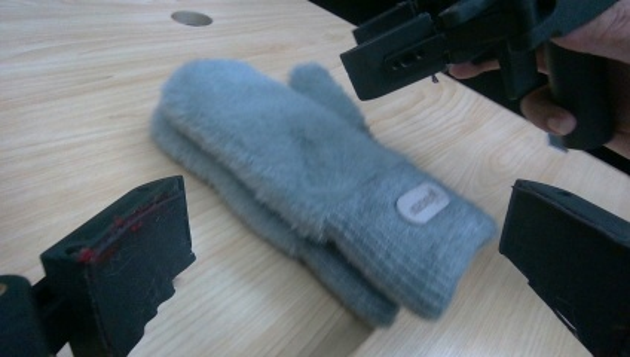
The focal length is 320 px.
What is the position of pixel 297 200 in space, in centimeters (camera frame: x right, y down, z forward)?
(-0.9, 1.1, 17.2)

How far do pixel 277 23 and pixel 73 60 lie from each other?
0.271 m

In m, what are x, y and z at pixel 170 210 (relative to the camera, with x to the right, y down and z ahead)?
(-0.035, 0.008, 0.078)

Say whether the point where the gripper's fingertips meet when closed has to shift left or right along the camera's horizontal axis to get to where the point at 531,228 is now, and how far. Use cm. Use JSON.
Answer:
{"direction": "right", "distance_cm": 4.4}

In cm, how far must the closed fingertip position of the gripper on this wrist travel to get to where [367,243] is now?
5.0

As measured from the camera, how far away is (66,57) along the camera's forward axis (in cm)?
28.9

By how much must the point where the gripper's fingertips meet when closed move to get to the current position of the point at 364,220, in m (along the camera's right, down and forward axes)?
(0.015, 0.013, 0.045)

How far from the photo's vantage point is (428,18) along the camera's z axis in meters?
0.125

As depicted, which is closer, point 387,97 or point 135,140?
point 135,140

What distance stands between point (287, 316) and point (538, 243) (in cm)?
12.4

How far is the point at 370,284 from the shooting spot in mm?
162

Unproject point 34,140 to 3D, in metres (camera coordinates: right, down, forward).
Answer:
(-0.186, -0.025, 0.212)

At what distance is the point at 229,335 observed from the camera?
15.3 cm

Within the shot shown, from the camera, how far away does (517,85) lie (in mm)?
148

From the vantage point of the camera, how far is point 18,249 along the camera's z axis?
0.523 feet

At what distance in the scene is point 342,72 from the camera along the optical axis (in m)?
0.394

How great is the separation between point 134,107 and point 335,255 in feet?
0.669

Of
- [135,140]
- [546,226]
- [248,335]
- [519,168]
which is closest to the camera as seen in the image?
[546,226]

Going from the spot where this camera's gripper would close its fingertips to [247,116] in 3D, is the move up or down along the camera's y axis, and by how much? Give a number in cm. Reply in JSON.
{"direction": "up", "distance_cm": 4.5}

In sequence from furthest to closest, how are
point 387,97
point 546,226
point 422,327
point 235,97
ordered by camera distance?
point 387,97 → point 235,97 → point 422,327 → point 546,226

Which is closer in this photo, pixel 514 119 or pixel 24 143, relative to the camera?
pixel 24 143

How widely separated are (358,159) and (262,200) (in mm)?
60

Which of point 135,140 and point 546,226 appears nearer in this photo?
point 546,226

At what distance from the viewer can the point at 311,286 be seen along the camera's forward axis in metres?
0.180

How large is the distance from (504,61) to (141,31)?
367 mm

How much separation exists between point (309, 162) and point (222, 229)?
0.220ft

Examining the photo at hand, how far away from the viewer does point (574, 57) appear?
0.500 feet
